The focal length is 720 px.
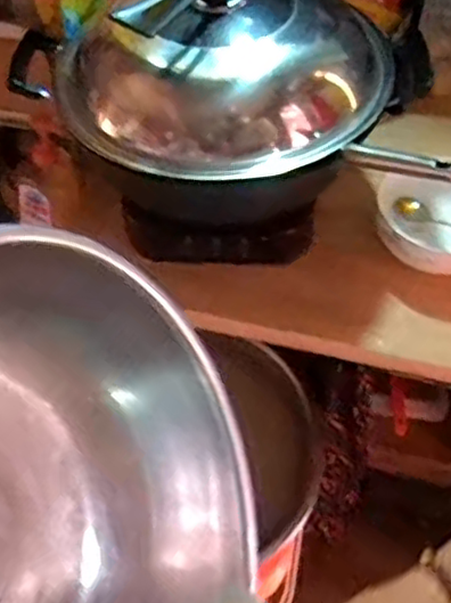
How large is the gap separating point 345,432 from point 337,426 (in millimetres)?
17

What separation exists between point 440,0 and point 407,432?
0.768 metres

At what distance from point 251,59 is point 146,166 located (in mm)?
195

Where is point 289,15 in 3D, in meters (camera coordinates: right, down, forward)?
(0.072, -0.318, 0.769)

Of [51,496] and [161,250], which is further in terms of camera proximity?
[161,250]

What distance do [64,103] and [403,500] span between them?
100.0 cm

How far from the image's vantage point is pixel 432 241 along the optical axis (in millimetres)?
907

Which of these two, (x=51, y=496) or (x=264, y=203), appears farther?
(x=264, y=203)

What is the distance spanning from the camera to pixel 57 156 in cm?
102.3

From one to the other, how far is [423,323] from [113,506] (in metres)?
0.517

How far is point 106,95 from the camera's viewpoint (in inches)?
30.51

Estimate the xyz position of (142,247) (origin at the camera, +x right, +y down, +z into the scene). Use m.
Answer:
(-0.106, -0.071, 0.932)

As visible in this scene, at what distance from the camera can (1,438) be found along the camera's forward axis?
0.440m

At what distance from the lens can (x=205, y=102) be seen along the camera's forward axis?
74.4cm

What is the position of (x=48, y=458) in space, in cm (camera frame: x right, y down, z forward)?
(-10.7, 9.2, 46.0)

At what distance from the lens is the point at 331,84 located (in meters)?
0.778

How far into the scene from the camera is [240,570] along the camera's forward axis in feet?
1.462

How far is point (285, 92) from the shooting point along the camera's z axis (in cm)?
76.3

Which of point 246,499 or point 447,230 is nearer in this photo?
point 246,499

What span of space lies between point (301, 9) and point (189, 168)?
23.1 centimetres

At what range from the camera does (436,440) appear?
54.31 inches
